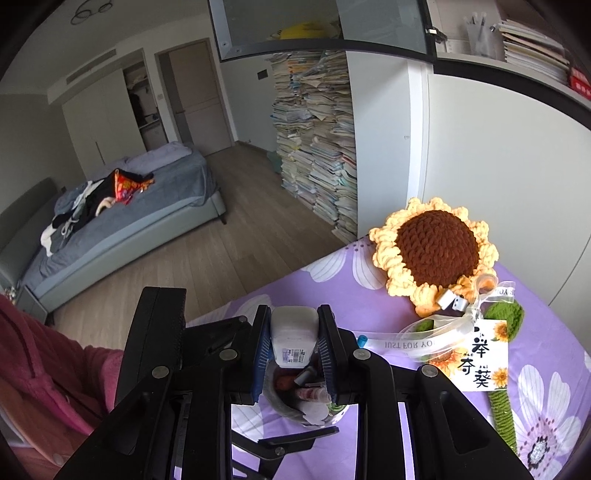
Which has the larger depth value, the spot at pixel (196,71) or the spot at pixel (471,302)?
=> The spot at pixel (196,71)
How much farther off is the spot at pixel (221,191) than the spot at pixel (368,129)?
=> About 1.33 m
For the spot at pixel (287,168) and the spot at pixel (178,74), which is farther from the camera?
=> The spot at pixel (178,74)
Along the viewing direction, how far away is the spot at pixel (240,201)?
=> About 1.73 m
